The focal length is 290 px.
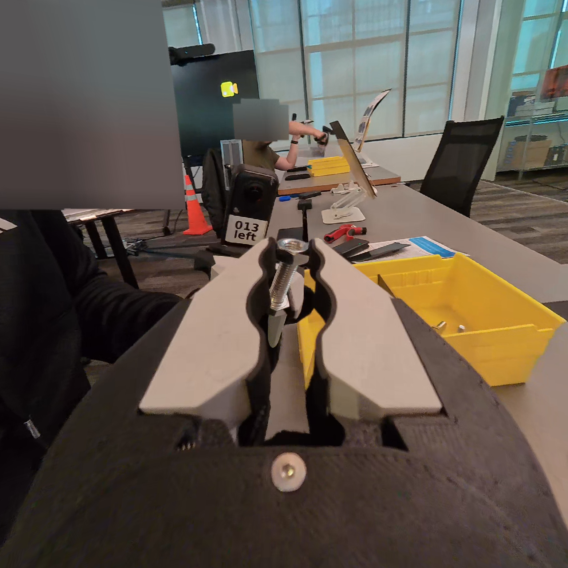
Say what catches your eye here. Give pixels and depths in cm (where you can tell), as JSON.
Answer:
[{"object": "bolt", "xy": [283, 279]}, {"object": "yellow bin", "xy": [491, 362], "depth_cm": 34.6}, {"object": "grey bench", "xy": [563, 449], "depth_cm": 29.9}, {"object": "nut", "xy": [293, 248], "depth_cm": 15.4}]

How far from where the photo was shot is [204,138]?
342.5 centimetres

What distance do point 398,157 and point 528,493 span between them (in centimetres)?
547.8

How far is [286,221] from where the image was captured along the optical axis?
126.9 centimetres

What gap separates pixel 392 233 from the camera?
3.164ft

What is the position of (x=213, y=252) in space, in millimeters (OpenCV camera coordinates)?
(-62, -30, 263)

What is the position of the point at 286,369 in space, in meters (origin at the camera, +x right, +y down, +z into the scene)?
(0.006, 0.126, 0.451)

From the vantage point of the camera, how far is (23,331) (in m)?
0.249

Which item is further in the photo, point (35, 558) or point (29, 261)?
point (29, 261)

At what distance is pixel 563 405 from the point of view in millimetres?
341

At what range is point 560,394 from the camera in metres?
0.352

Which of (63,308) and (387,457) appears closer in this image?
(387,457)

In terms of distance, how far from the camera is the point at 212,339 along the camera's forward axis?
8.1 cm

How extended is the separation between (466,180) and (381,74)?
4.114m

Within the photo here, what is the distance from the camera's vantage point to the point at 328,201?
152.0 centimetres

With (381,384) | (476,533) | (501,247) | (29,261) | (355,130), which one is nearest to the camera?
(476,533)

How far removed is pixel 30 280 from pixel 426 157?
5554 mm

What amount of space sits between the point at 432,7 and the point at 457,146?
4217mm
